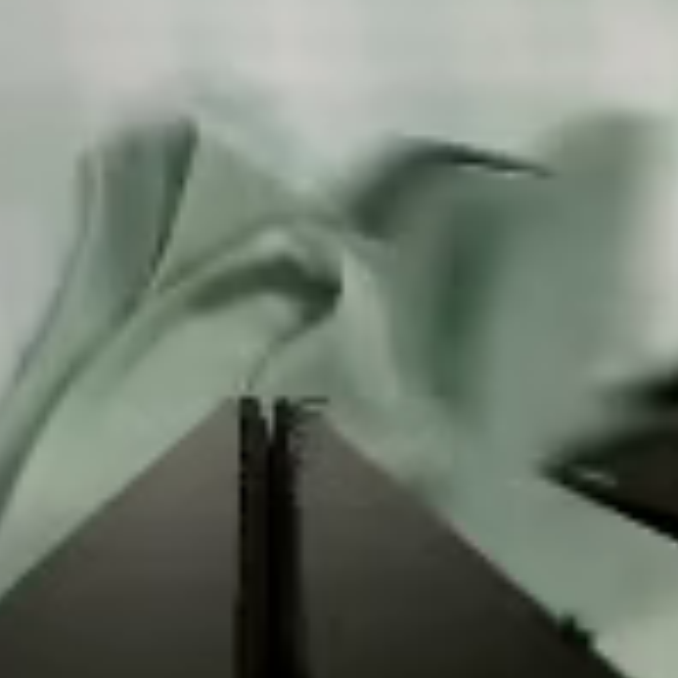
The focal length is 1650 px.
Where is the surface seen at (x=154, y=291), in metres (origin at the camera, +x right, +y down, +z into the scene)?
(-0.059, -0.015, 0.527)

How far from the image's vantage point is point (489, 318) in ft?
1.95

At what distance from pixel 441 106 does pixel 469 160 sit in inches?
0.89

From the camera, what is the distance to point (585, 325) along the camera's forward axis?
0.62 metres

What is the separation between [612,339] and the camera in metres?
0.62

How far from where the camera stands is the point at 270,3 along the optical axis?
56.5 cm

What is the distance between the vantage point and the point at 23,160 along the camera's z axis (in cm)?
50.9

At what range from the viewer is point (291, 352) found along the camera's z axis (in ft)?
1.80

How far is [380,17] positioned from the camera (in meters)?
0.59

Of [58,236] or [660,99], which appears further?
[660,99]

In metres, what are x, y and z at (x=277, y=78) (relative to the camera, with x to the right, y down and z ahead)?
(-0.021, -0.090, 0.562)

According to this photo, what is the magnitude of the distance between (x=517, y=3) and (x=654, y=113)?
2.94 inches

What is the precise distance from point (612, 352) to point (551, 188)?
6.6 centimetres

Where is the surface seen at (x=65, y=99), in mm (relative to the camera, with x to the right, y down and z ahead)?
(-87, -76, 519)

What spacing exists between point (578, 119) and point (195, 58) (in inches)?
6.46

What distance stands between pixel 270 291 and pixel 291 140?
0.177ft

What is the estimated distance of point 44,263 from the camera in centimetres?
50.8

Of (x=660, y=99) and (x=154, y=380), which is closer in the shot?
(x=154, y=380)

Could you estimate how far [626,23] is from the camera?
0.65 meters

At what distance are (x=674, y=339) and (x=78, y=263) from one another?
0.808 ft

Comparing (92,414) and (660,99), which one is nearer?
(92,414)
